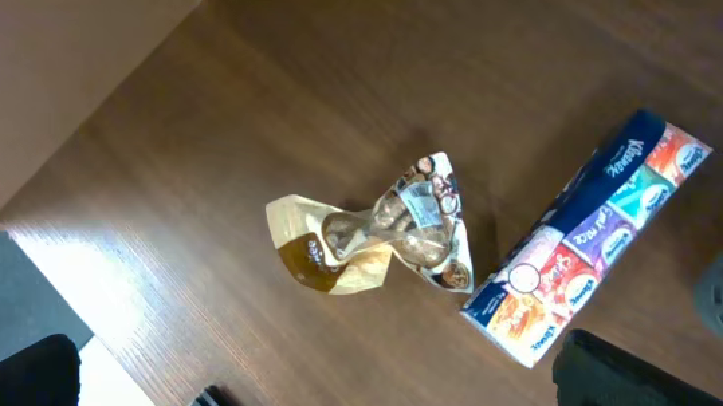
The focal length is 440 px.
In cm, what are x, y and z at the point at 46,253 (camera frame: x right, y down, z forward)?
(-38.7, 6.3, 51.0)

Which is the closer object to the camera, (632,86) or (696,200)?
(696,200)

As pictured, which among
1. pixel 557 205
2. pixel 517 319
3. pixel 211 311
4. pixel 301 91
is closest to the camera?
pixel 517 319

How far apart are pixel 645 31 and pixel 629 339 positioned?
1.128 ft

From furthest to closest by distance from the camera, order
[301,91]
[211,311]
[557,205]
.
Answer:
[301,91] > [211,311] > [557,205]

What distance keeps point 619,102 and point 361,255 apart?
1.098 feet

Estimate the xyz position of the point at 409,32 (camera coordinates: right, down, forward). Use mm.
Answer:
(58, -207, 533)

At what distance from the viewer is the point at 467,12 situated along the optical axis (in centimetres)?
53.4

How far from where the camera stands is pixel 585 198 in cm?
42.0

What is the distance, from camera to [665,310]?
44.7cm

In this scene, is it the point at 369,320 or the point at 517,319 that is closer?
the point at 517,319

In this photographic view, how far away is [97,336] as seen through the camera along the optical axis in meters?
0.483

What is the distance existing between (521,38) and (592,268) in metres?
0.280

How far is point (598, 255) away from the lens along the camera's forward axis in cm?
40.7

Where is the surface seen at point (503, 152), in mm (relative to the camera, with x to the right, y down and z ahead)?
(157, -57, 494)

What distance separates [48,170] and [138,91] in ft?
0.501

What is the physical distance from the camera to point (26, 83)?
0.446m

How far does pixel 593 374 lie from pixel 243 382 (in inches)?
17.63

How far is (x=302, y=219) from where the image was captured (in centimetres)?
44.1

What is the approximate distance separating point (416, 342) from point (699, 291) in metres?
0.276

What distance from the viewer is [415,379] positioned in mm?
450

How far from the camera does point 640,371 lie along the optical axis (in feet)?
0.235
